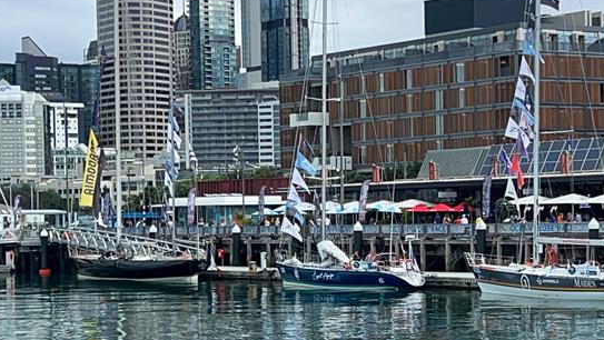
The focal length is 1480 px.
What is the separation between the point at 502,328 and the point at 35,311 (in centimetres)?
2795

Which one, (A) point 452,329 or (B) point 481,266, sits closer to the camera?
(A) point 452,329

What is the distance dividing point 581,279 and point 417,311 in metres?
8.36

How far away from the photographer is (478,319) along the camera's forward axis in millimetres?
68481

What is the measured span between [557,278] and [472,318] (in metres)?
7.55

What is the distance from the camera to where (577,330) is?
206 feet

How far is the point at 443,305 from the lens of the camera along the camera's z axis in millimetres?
76439

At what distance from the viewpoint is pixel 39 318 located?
7561 centimetres

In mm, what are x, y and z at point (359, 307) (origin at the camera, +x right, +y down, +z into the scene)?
(3017, 7160, 77465)

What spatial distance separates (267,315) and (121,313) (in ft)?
26.7

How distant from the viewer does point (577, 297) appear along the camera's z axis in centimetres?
7399

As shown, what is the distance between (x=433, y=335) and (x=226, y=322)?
39.3ft

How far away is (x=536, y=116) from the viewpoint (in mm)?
77110

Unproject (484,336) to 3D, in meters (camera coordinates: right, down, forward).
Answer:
(7.58, 6.91, 61.68)

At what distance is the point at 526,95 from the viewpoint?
78.5 metres

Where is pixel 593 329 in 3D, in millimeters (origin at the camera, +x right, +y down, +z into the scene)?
(12369, 6776, 62893)

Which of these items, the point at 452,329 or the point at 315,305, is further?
the point at 315,305

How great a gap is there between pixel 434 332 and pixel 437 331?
0.44 meters

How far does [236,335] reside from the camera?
212 ft

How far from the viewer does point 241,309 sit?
256 feet
